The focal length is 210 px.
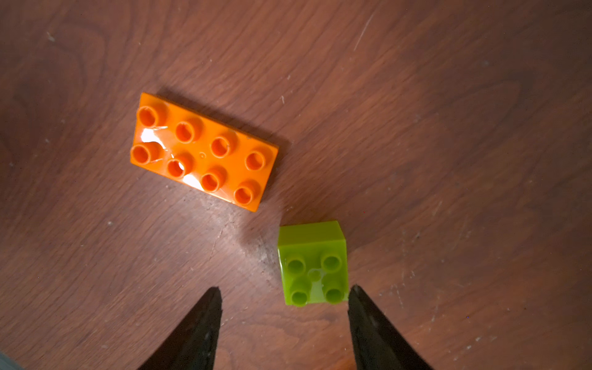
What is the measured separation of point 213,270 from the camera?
0.124 metres

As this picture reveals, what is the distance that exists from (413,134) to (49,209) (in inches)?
7.94

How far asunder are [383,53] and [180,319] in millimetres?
182

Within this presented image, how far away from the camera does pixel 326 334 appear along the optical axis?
135 mm

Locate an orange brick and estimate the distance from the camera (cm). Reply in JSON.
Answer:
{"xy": [203, 152], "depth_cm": 9.9}

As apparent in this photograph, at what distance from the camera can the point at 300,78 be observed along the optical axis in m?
0.097

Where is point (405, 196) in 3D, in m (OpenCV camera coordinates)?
(0.063, 0.007, 0.110)

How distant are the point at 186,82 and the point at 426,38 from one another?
11.1 cm

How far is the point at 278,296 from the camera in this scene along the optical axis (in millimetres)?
128

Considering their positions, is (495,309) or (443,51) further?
(495,309)

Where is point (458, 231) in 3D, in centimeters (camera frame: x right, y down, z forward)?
(9.5, 2.6, 11.4)

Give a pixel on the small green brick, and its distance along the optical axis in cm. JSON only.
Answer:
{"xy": [312, 266], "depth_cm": 9.9}

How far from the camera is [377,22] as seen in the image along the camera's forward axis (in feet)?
0.298

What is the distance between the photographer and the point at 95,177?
0.367ft

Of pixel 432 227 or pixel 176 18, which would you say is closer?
pixel 176 18

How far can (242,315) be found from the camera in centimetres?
13.2

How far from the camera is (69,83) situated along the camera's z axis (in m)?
0.100

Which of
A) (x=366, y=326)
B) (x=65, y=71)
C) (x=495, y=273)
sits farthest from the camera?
(x=495, y=273)
